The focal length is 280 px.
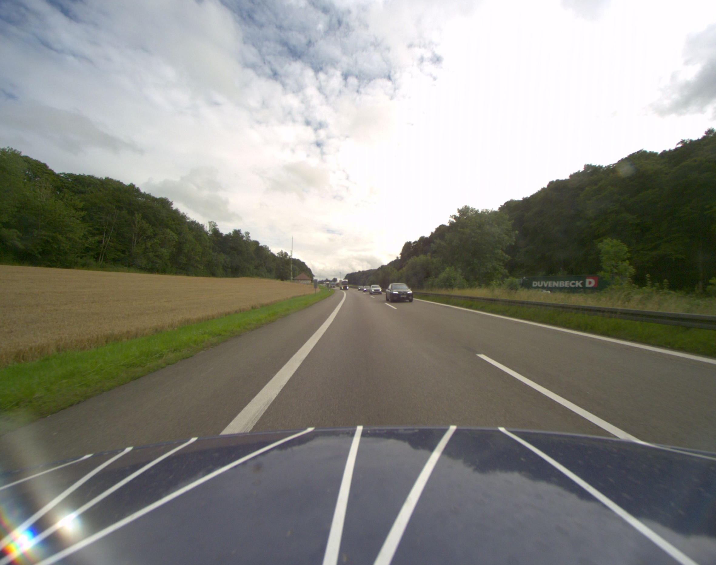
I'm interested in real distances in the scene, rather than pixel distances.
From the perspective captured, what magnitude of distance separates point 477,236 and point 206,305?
31263 mm

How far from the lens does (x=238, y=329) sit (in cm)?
1018

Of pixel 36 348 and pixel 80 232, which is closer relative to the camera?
pixel 36 348

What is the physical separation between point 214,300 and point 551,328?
2899 centimetres

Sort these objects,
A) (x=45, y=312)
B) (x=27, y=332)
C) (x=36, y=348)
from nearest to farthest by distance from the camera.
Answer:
1. (x=36, y=348)
2. (x=27, y=332)
3. (x=45, y=312)

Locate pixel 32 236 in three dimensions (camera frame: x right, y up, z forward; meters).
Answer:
(-62.32, 8.78, 53.77)

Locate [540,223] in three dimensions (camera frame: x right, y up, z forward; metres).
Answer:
(51.64, 16.41, 77.83)

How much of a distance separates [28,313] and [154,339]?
8556mm

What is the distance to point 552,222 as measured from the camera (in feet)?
237

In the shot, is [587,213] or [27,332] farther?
[587,213]

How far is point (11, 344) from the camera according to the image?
29.8 feet

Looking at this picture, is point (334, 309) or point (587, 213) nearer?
point (334, 309)

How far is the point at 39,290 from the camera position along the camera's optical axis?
22770 millimetres

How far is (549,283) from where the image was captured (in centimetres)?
4376

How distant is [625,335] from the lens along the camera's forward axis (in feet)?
23.6

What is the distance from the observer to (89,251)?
240ft

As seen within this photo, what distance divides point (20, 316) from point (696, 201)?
272 feet

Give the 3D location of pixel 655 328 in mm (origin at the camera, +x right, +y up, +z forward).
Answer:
(7329, -1138, 6688)

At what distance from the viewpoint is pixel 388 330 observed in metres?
9.98

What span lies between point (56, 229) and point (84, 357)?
69314 millimetres

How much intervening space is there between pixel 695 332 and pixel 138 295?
34642mm

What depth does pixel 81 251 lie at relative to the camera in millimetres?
61714

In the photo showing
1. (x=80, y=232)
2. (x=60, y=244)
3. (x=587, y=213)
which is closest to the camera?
(x=60, y=244)
